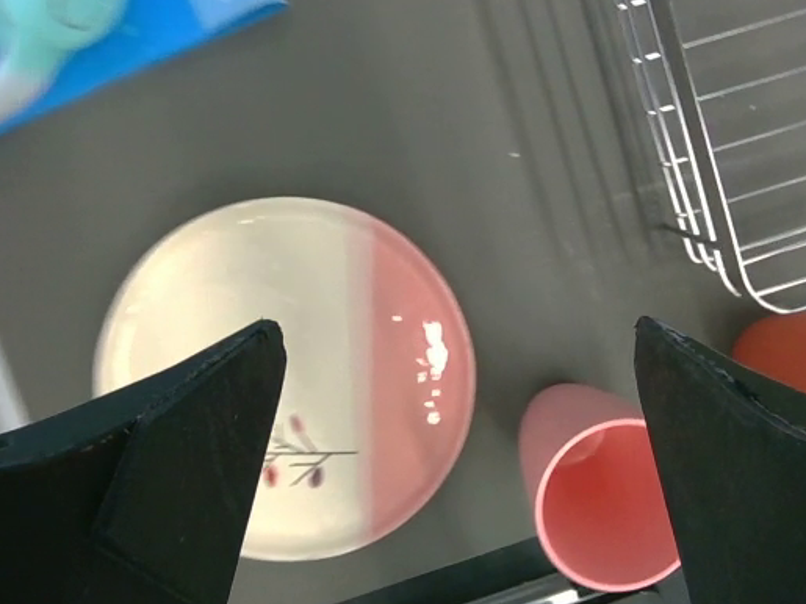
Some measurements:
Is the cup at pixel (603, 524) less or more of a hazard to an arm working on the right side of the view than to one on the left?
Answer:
more
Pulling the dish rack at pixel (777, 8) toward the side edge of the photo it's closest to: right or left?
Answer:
right
